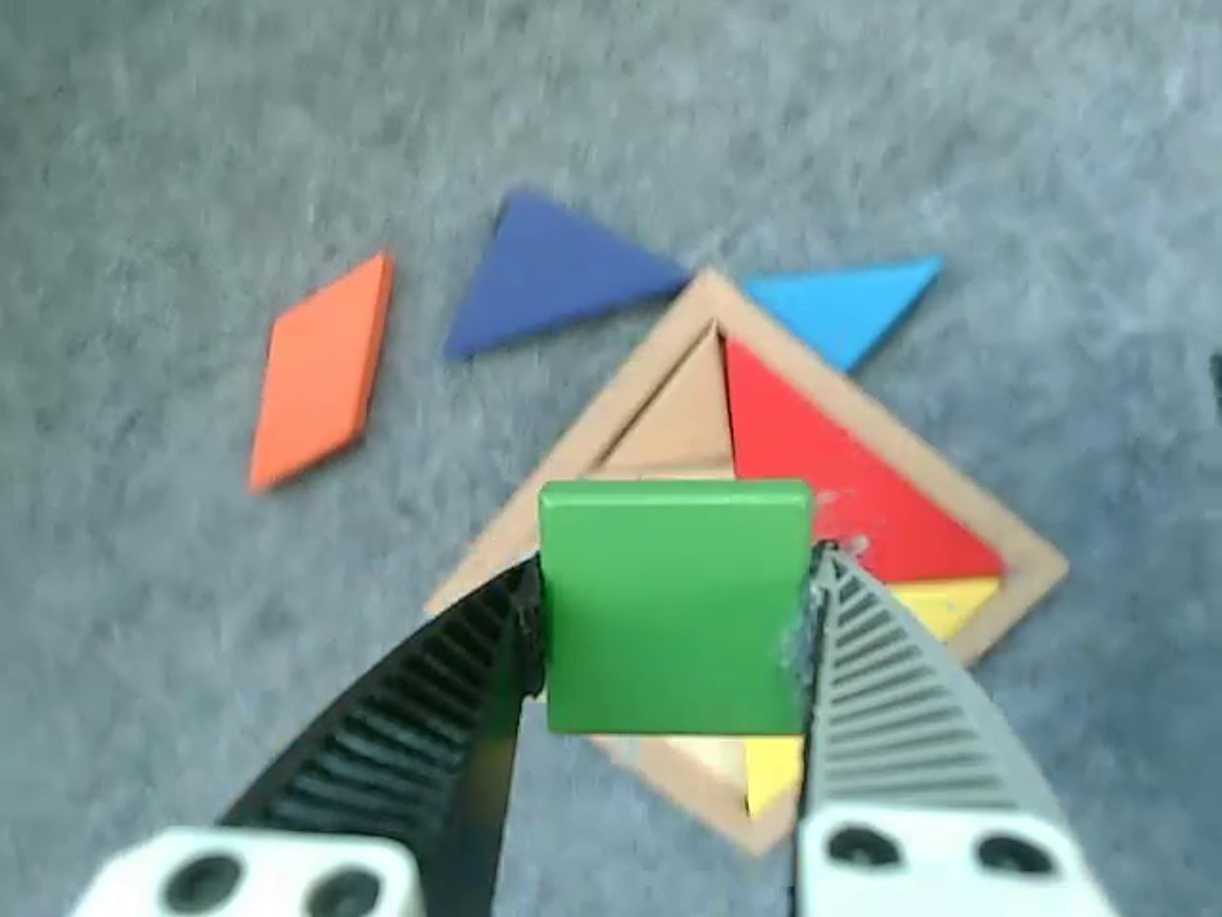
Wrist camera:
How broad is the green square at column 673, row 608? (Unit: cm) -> 3.7 centimeters, roughly.
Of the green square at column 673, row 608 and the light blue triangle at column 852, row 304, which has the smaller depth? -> The green square is closer to the camera.
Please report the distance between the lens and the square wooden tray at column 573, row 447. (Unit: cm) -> Close to 21.8 centimeters.
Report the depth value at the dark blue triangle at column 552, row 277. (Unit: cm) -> I'd say 20.7 centimeters.
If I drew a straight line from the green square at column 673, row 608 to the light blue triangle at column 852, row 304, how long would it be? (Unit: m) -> That's roughly 0.110 meters.
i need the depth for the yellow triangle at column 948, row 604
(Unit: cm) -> The camera is 22.0 centimeters from the yellow triangle at column 948, row 604.
